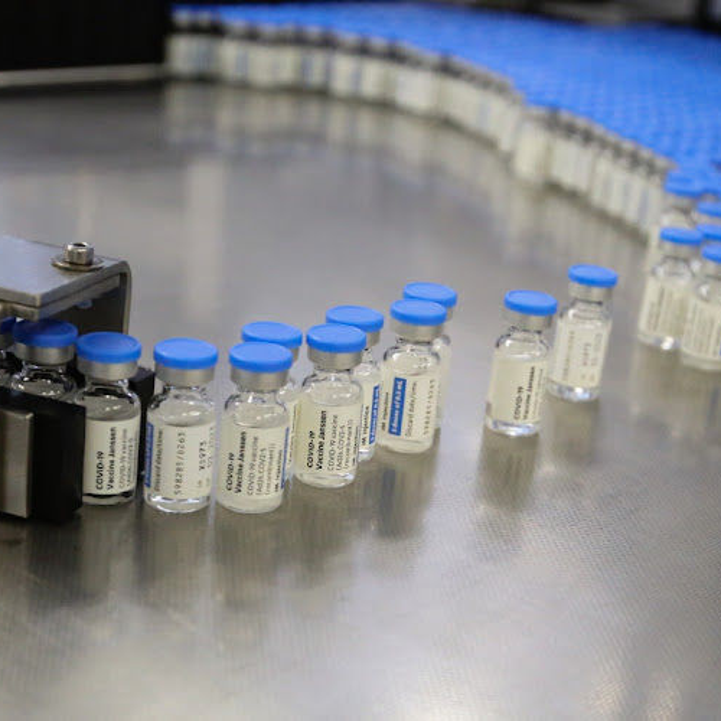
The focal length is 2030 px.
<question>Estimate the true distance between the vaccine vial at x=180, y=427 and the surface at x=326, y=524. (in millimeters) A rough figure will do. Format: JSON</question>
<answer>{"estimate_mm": 44}</answer>
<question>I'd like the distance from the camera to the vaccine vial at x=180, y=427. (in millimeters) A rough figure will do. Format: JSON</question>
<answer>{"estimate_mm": 454}</answer>
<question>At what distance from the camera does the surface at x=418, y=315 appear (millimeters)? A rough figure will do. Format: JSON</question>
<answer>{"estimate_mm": 494}</answer>
